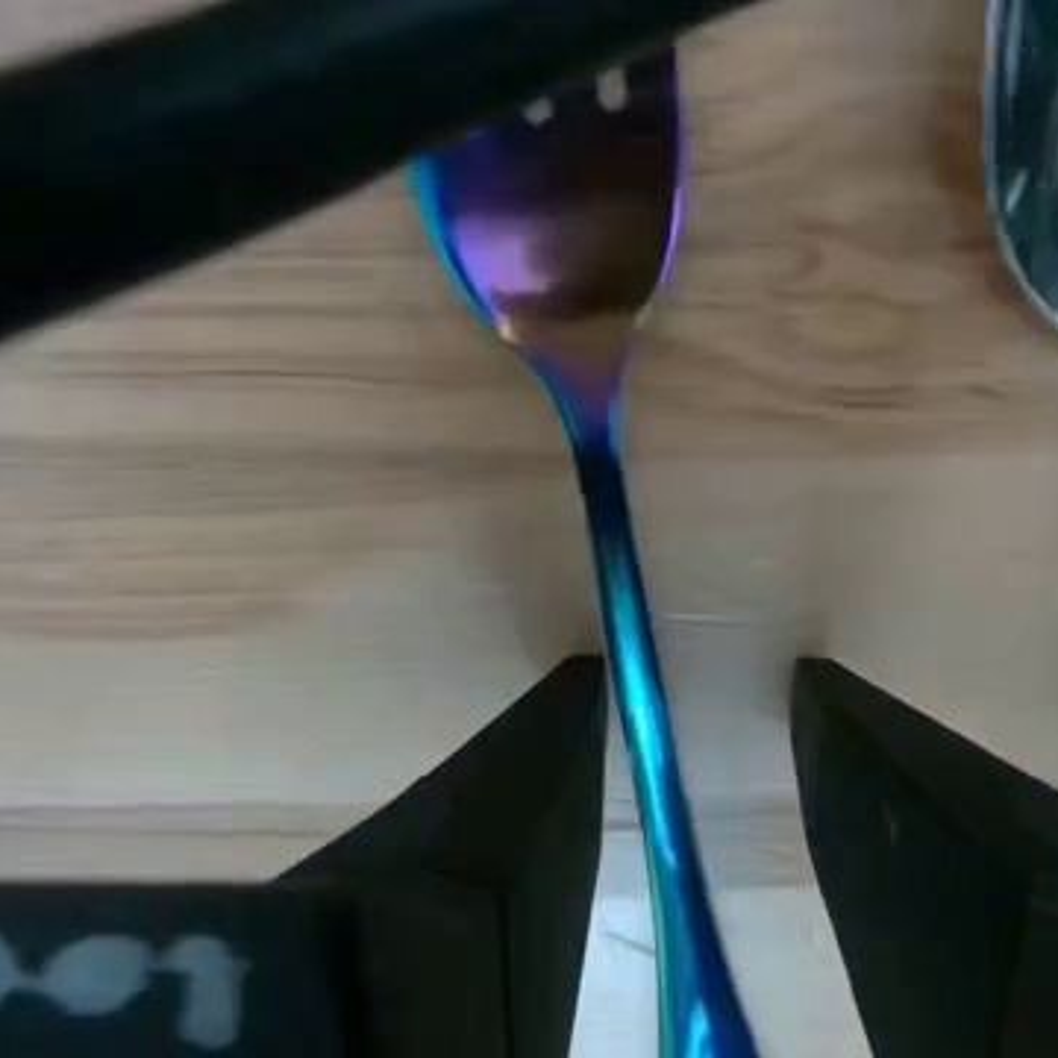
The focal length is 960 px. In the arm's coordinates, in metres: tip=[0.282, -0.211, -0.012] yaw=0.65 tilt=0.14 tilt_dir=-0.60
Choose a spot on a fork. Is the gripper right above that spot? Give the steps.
Fork: pixel (603, 501)
Spot straight below the gripper: (701, 694)
Error right in the picture ~ -0.011 m
Error up in the picture ~ 0.026 m
Picture right, in the arm's axes = (cos(yaw), sin(yaw)) = (cos(0.65), sin(0.65)) = (0.796, 0.605)
Picture up, in the arm's axes = (-sin(yaw), cos(yaw)) = (-0.605, 0.796)
Move = error right * picture right + error up * picture up = -0.011 * (0.796, 0.605) + 0.026 * (-0.605, 0.796) = (-0.024, 0.014) m
Target = tip + move = (0.282, -0.211) + (-0.024, 0.014) = (0.258, -0.197) m
Distance to move = sqrt((-0.024)**2 + 0.014**2) = 0.028 m
Lined up (within 0.02 m)? 0.028 >= 0.02, so no
